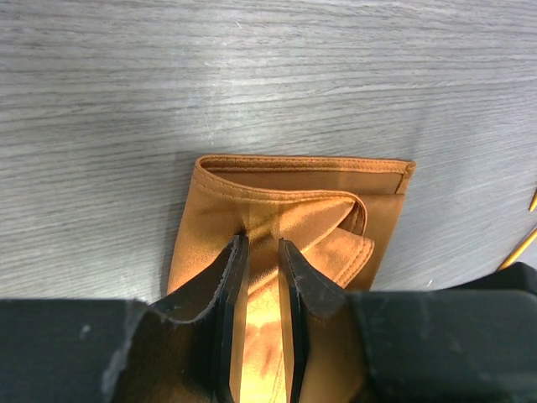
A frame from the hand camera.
Prompt: State the distance between the gripper fingertips and the cloth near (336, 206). (Unit: centimeters) Answer in JSON.
Response: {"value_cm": 5.4}

